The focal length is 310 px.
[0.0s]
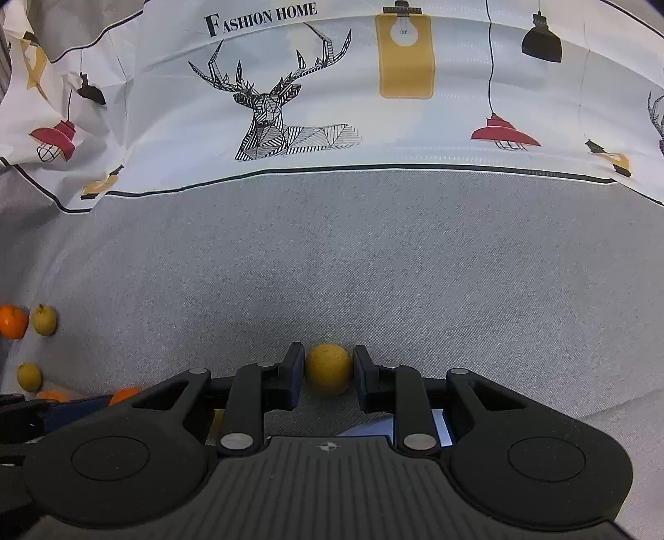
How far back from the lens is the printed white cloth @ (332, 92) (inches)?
11.9 inches
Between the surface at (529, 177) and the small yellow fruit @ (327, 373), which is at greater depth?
the surface at (529, 177)
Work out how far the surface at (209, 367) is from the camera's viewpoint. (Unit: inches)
7.0 inches
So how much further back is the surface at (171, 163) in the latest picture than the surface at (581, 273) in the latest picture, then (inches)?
4.8 inches
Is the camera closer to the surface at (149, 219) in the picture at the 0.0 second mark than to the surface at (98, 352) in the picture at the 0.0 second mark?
nope
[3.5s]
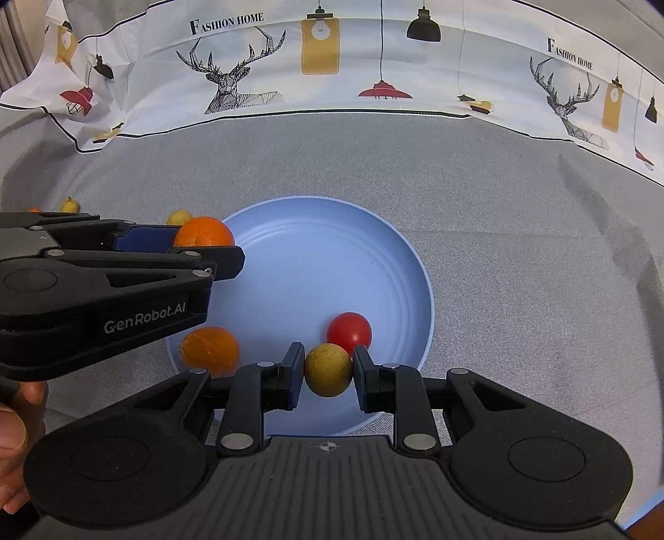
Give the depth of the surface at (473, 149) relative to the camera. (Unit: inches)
13.6 inches
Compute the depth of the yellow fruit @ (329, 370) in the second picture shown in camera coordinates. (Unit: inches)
5.0 inches
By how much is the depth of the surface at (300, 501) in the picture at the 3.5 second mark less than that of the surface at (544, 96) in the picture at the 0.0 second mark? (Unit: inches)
8.6 inches
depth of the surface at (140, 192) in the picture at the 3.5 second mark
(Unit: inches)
12.8 inches
